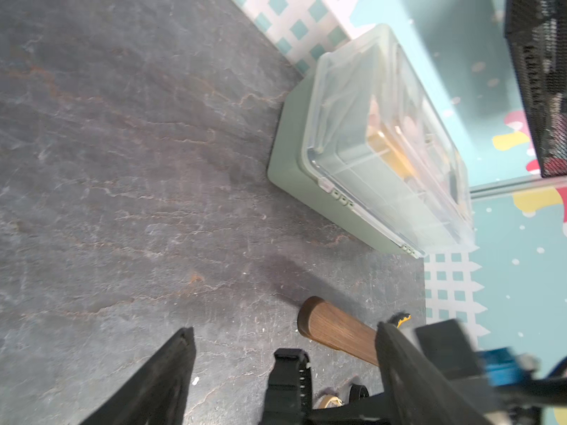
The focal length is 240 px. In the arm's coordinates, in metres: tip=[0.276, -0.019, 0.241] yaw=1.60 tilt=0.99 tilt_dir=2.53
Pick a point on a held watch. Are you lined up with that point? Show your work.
Held watch: at (290, 379)
Going straight down, the gripper lands at: (143, 299)
Gap right in the picture ≈ 0.088 m
Gap up in the picture ≈ -0.058 m
Picture right, in the arm's axes = (cos(yaw), sin(yaw)) = (cos(1.60), sin(1.60)) = (-0.029, 1.000)
Picture up, in the arm's axes = (-sin(yaw), cos(yaw)) = (-1.000, -0.029)
Move = gap right * picture right + gap up * picture up = 0.088 * (-0.029, 1.000) + (-0.058) * (-1.000, -0.029) = (0.055, 0.090) m
New position = tip + move = (0.276, -0.019) + (0.055, 0.090) = (0.331, 0.071) m
Length of the move = sqrt(0.055^2 + 0.090^2) = 0.105 m
Lined up (within 0.02 m)? 0.105 >= 0.02, so no
